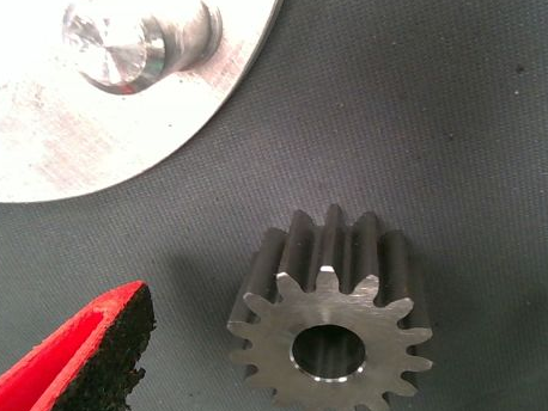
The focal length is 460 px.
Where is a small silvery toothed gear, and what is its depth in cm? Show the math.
Location: (329, 318)
Edges: (231, 331), (423, 300)
Span in pixels = √((423 − 231)² + (331 − 300)²) = 194 px
Actual span ≈ 3.8 cm
Distance from the camera = focal length × actual span ÷ span in pixels = 460 × 3.8 ÷ 194 = 9.0 cm
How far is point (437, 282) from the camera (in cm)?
11.4
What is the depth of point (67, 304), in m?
0.12
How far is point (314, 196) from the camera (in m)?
0.11
